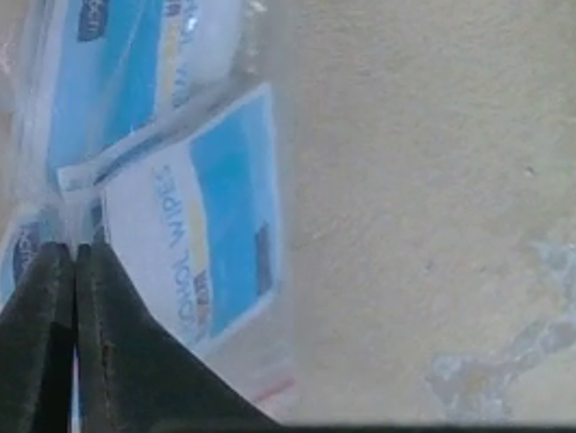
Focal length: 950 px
From the viewpoint of this photo, the spot at pixel (251, 175) is 18.3 cm away.
In this image, the depth of the spot at pixel (270, 209) is roughly 19.1 cm.
Going straight from the spot at pixel (31, 294) to the spot at pixel (433, 14) covers 12.0 cm.
From the viewpoint, the spot at pixel (298, 257) is farther than the spot at pixel (31, 294) by approximately 9.8 cm.
The spot at pixel (218, 85) lies at a distance from the spot at pixel (270, 209) of about 2.8 cm.
Measured from the camera, the spot at pixel (433, 14) is 20.4 cm away.
The range from the camera to the spot at pixel (218, 85) is 17.8 cm.
The camera is separated from the spot at pixel (42, 412) by 8.2 cm.
